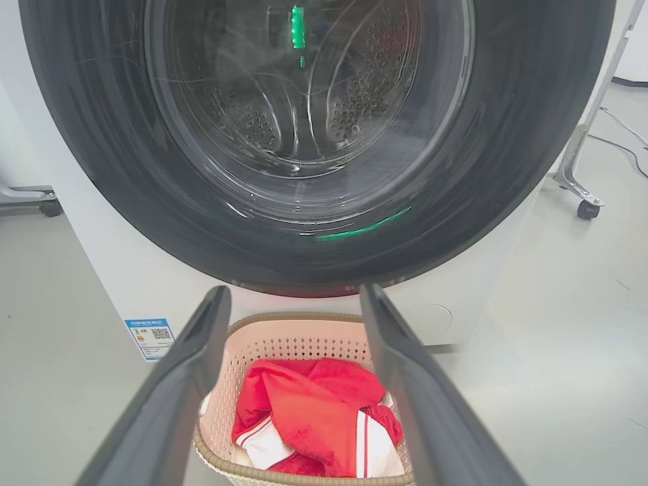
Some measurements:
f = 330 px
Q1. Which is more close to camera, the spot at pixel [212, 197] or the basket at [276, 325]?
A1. the spot at pixel [212, 197]

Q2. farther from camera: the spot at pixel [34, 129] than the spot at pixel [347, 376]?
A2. no

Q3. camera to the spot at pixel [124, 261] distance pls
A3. 42.6cm

